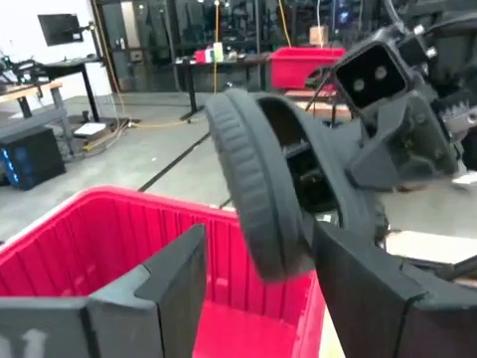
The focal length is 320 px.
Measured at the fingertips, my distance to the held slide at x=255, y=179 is 1.3 inches.
